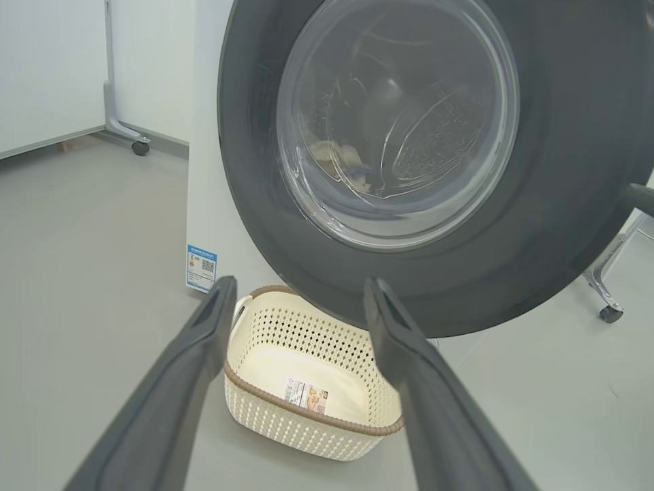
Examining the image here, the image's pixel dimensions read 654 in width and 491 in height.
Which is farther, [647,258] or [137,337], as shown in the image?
[647,258]

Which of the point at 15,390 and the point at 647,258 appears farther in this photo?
the point at 647,258

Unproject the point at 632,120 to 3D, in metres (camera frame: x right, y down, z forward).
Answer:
(0.216, -0.088, 0.240)

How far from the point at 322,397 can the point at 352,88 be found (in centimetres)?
51.2

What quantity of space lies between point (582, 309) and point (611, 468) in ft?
1.872

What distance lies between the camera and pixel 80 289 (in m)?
0.647

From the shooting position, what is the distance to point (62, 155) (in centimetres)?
108.3

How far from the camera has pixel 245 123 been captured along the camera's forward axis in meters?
0.468

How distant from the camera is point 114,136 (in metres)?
1.228

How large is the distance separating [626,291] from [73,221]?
6.121 ft

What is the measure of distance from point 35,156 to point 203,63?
1019 millimetres

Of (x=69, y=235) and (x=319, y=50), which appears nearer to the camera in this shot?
(x=319, y=50)

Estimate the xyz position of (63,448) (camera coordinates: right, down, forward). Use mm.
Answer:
(-369, 286, 425)

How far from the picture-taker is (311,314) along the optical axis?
623 millimetres

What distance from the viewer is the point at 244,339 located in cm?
58.5

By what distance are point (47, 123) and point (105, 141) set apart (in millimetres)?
347

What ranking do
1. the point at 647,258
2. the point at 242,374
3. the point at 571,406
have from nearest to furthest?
1. the point at 242,374
2. the point at 571,406
3. the point at 647,258

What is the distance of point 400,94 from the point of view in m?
0.451

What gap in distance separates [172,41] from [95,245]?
71.7cm

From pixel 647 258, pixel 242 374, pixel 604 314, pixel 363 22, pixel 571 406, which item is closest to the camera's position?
pixel 363 22

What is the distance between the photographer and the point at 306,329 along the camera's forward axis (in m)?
0.641

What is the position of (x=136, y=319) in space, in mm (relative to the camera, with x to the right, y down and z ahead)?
(-378, 148, 628)

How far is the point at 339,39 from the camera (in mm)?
429
